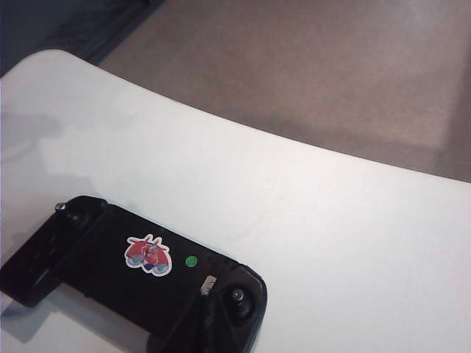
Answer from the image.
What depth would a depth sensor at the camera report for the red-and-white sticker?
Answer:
That's 29.1 cm.
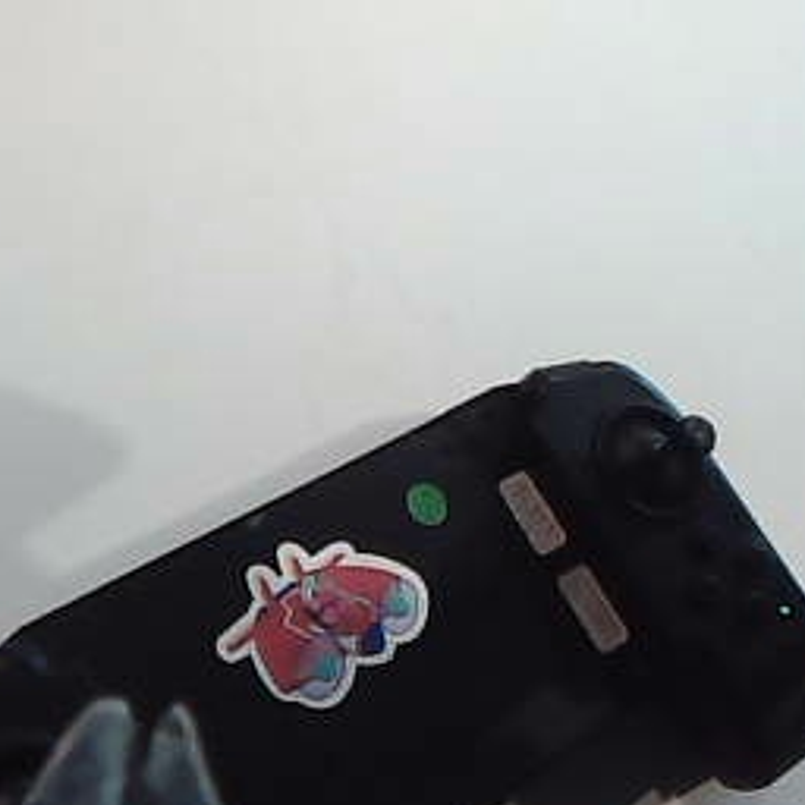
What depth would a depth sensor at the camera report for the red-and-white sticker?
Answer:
That's 31.3 cm.
